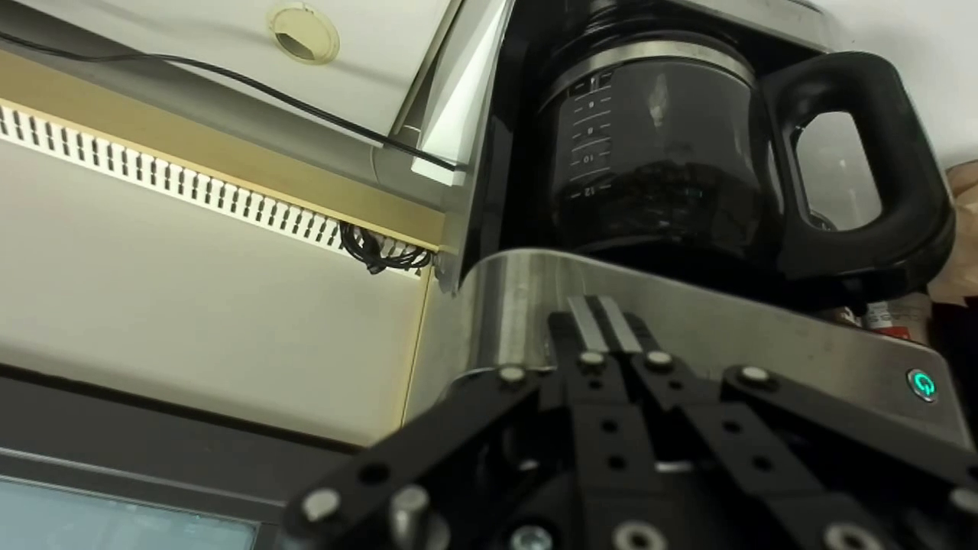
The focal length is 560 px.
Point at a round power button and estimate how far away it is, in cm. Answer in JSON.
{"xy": [922, 384], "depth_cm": 19.9}
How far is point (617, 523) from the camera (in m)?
0.074
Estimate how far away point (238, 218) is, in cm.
59.7
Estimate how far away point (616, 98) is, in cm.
28.4
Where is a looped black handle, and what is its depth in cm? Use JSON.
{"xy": [909, 190], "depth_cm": 23.1}
